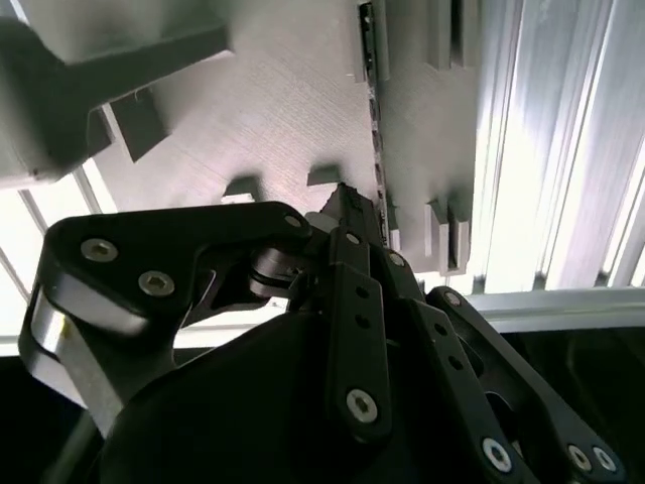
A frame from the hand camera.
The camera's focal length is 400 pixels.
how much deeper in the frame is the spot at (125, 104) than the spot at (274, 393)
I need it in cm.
10.7 centimetres
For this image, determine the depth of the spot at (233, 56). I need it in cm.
18.9 centimetres
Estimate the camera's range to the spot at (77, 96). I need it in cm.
8.2 centimetres
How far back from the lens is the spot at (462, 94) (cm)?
19.4 centimetres
